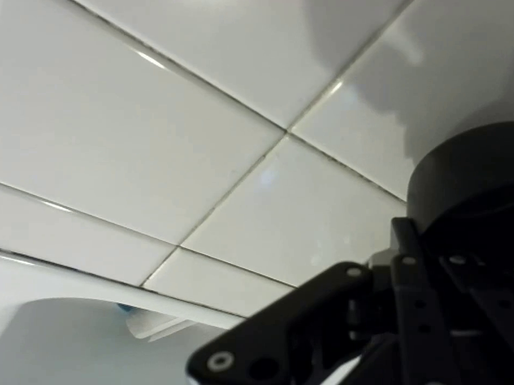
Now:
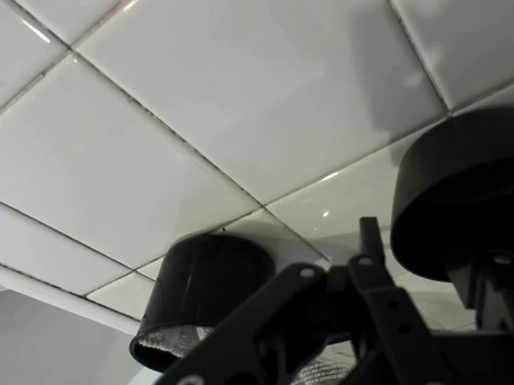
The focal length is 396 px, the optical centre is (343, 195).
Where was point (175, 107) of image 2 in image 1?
[365, 155]
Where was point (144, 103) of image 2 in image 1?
[340, 159]
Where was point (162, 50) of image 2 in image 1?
[358, 113]
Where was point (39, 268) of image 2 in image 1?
[247, 308]
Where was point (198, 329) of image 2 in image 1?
hidden
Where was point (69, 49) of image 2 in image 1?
[286, 132]
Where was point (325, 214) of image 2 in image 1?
hidden
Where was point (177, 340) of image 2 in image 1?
hidden
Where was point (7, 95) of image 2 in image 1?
[236, 179]
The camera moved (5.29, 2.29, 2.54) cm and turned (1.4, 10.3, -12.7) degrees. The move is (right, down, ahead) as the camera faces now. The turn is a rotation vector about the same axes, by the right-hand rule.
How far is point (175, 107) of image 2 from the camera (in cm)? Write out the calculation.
Same point in image 1: (365, 155)
Lens distortion: small
Corrected for the turn = (365, 155) rotated by (-1.4, -10.3, 12.7) degrees = (301, 162)
Shift in x = 301 − 175 = 126 px
Pixels from centre = 301 − 343 = -42 px
Depth = (focal length × move right − pixels from centre × move ahead) / shift = (396 × 5.29 − (-42) × 2.54) / 126 = (2094.84 − (-106.68)) / 126 = 2201.52 / 126 = 17.5 cm
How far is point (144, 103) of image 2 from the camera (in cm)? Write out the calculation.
Same point in image 1: (340, 159)
Lens distortion: small
Corrected for the turn = (340, 159) rotated by (-1.4, -10.3, 12.7) degrees = (276, 160)
Shift in x = 276 − 144 = 132 px
Pixels from centre = 276 − 343 = -67 px
Depth = (focal length × move right − pixels from centre × move ahead) / shift = (396 × 5.29 − (-67) × 2.54) / 132 = (2094.84 − (-170.18)) / 132 = 2265.02 / 132 = 17.2 cm
